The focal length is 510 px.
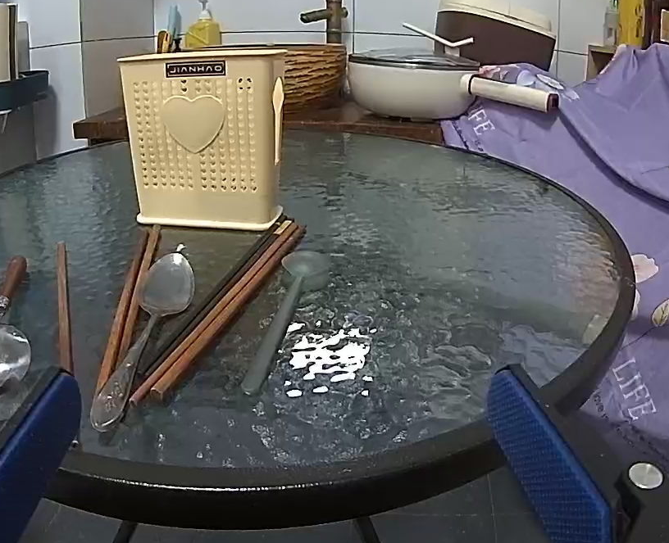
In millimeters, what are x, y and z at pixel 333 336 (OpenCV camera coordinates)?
(0, 39, 305)

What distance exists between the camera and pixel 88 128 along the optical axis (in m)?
0.990

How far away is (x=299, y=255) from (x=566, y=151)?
640 mm

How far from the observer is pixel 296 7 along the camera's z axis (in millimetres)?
1267

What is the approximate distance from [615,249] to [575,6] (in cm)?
114.2

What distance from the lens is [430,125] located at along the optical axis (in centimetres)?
96.3

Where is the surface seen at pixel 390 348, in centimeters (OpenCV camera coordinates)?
(3.3, 4.6, 29.5)

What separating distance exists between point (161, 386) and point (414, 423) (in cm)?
12.7

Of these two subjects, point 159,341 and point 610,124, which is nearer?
point 159,341

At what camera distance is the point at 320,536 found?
0.922 metres

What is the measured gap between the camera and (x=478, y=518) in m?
0.946

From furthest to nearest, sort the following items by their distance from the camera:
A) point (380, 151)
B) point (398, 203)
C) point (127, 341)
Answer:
point (380, 151) → point (398, 203) → point (127, 341)

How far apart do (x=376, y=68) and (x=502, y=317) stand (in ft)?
2.410

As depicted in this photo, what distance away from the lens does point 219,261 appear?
392mm

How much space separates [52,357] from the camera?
26.1 cm

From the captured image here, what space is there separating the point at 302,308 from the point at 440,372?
0.105m

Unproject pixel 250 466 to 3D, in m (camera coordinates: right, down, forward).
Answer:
(-0.035, 0.086, 0.208)

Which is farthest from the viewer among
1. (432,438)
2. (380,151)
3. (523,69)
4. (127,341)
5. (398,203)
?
(523,69)

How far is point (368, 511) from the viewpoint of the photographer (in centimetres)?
20.9

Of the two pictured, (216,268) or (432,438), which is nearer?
(432,438)

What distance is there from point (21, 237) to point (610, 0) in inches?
60.69

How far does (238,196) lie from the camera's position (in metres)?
0.434

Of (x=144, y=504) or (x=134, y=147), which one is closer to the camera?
(x=144, y=504)
